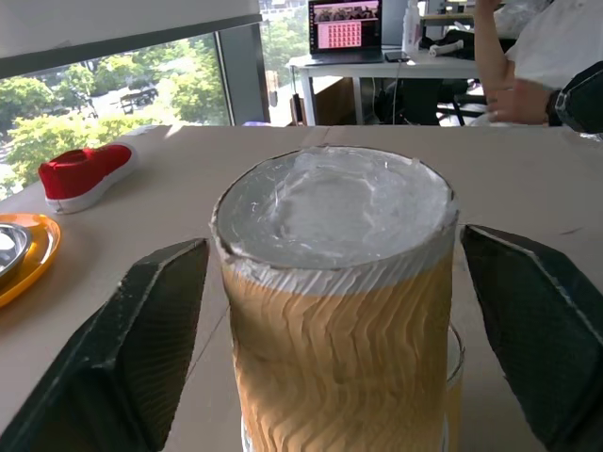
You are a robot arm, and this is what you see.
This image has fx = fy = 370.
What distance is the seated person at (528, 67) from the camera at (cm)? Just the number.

89.1

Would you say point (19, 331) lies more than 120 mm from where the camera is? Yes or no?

Yes

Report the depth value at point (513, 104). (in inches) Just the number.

36.4

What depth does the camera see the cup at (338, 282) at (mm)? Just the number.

67

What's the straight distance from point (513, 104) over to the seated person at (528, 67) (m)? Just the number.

0.090

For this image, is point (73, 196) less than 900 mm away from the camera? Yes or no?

Yes

